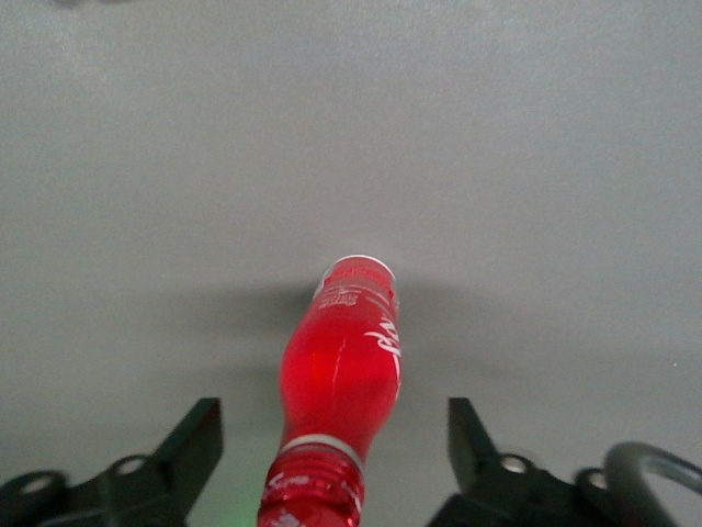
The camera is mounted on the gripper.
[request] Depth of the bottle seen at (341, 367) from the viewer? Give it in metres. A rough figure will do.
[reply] 0.14 metres.
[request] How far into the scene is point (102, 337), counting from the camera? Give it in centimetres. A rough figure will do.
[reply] 31 centimetres.
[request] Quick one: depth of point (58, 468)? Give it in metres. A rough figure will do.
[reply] 0.34 metres.
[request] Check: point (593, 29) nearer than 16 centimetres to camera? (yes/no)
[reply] No.
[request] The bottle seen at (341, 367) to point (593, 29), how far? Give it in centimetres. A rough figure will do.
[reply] 24 centimetres.
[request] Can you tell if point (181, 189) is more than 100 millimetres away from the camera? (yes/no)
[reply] Yes.
